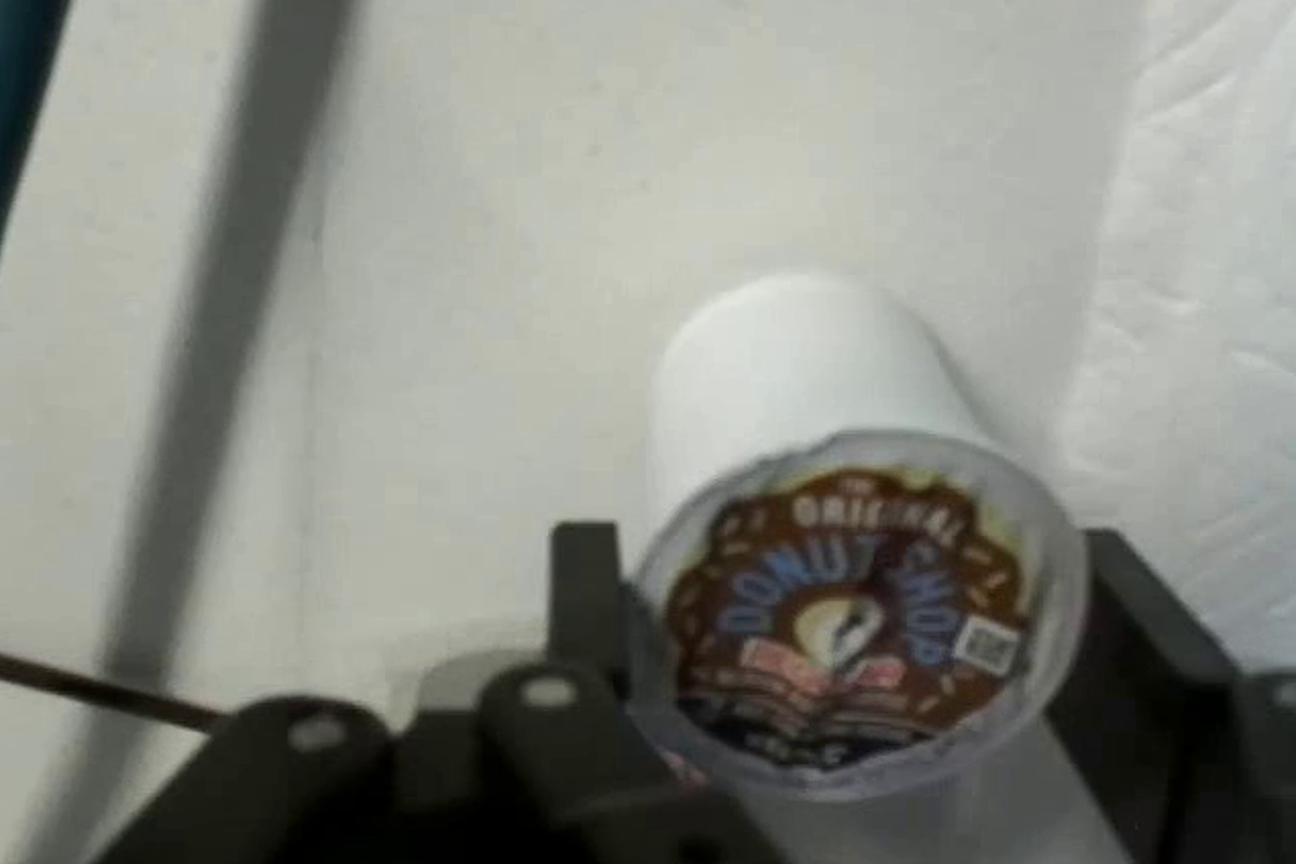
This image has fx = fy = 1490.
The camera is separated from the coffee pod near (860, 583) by 15.1 centimeters.
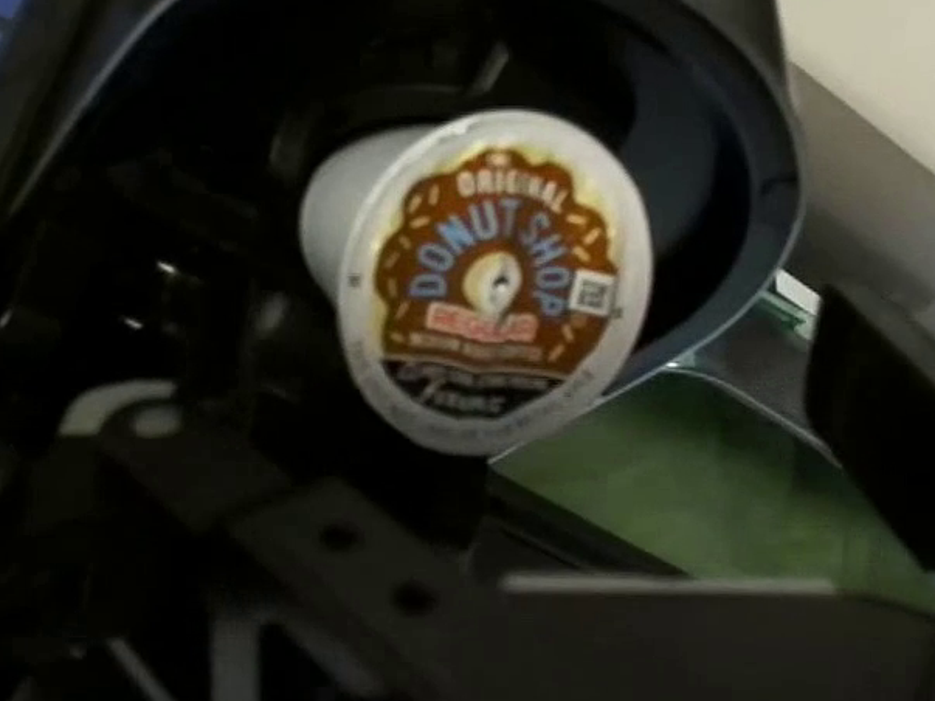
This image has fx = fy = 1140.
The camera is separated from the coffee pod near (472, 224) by 16.2 centimeters.
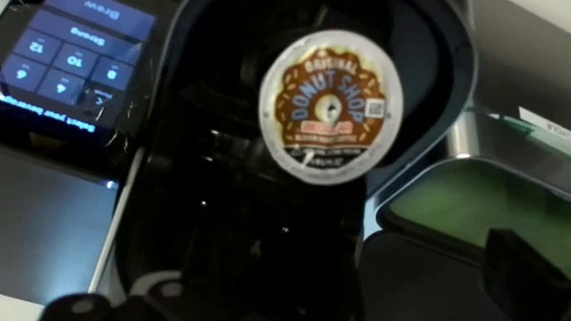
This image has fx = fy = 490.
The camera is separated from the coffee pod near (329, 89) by 16.3 centimeters.
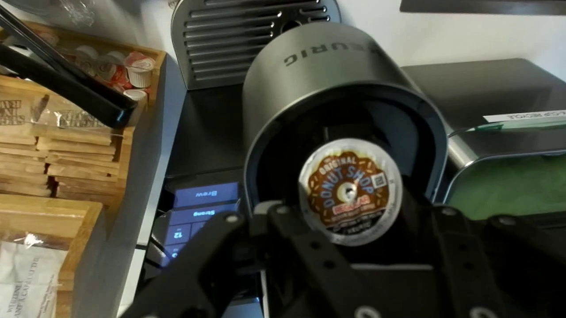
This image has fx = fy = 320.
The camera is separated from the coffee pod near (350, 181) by 15.4 centimeters.
